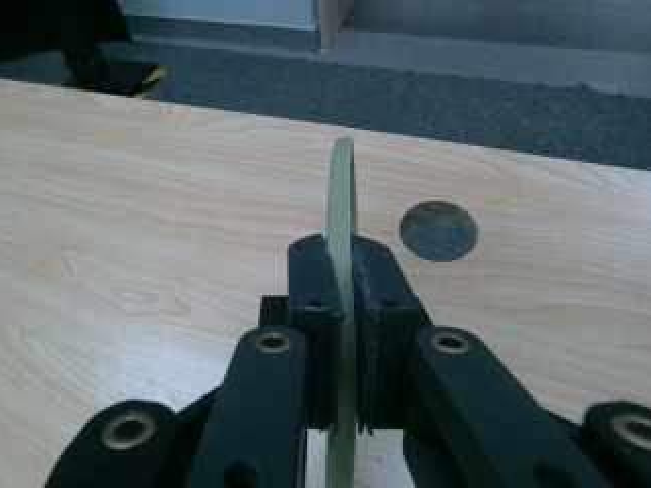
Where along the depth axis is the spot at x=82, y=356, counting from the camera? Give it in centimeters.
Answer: 26.2cm
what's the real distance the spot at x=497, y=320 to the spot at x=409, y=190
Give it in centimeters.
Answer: 10.9cm
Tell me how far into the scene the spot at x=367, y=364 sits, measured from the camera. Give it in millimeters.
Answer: 81mm
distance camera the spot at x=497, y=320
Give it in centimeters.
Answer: 25.7cm
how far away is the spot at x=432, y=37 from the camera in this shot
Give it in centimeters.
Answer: 151.1cm
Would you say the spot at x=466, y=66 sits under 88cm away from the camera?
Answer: No
